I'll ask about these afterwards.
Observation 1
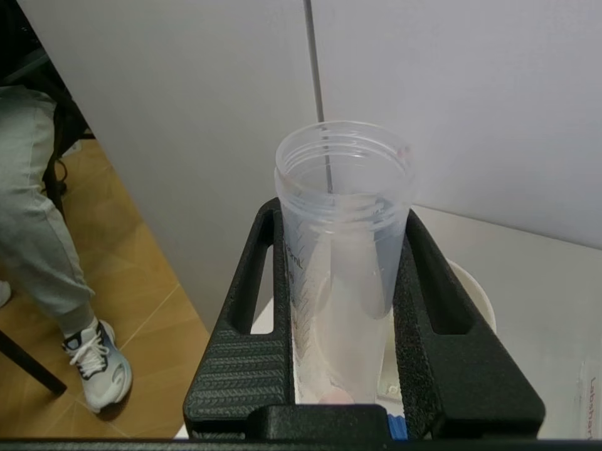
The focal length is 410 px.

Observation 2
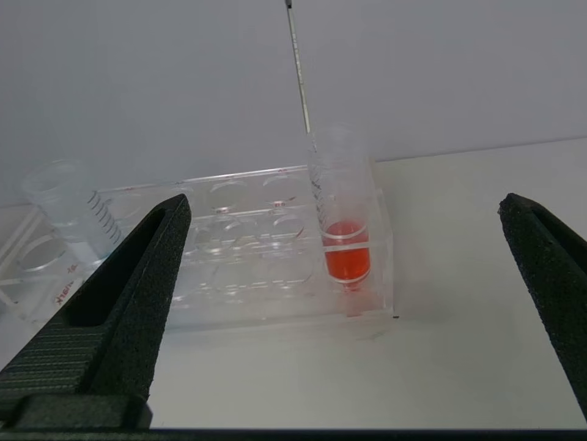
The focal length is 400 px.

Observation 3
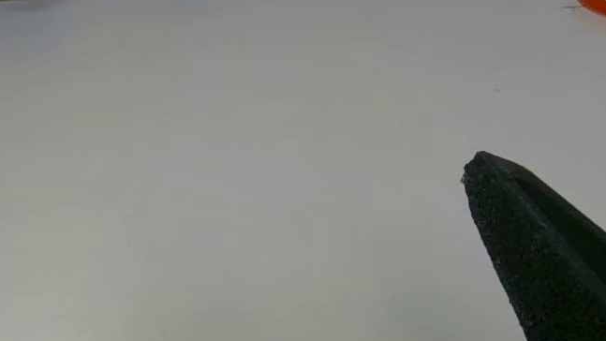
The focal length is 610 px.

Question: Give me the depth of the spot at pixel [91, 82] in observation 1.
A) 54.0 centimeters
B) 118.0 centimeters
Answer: A) 54.0 centimeters

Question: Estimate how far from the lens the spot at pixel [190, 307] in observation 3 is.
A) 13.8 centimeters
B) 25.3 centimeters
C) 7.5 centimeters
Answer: B) 25.3 centimeters

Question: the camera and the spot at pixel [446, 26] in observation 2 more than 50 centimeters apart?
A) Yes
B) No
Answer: B) No

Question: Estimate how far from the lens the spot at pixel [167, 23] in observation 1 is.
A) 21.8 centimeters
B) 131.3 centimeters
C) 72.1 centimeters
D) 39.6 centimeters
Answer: D) 39.6 centimeters

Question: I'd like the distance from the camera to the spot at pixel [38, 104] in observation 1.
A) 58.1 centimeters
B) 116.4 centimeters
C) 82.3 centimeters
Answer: B) 116.4 centimeters

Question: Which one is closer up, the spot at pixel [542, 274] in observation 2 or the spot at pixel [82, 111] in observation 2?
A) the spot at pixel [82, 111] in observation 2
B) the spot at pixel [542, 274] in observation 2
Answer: B) the spot at pixel [542, 274] in observation 2

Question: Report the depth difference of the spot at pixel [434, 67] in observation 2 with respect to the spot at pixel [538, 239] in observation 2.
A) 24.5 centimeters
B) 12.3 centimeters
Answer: A) 24.5 centimeters

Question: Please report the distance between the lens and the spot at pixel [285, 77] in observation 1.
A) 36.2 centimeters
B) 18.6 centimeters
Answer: A) 36.2 centimeters

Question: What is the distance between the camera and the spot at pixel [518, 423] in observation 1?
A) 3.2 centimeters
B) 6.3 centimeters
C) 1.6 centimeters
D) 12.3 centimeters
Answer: B) 6.3 centimeters

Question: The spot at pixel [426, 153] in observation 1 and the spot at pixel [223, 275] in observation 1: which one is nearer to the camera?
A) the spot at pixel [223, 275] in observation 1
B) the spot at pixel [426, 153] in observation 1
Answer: B) the spot at pixel [426, 153] in observation 1

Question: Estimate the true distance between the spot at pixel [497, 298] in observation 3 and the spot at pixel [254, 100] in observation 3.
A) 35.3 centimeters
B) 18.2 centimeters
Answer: B) 18.2 centimeters

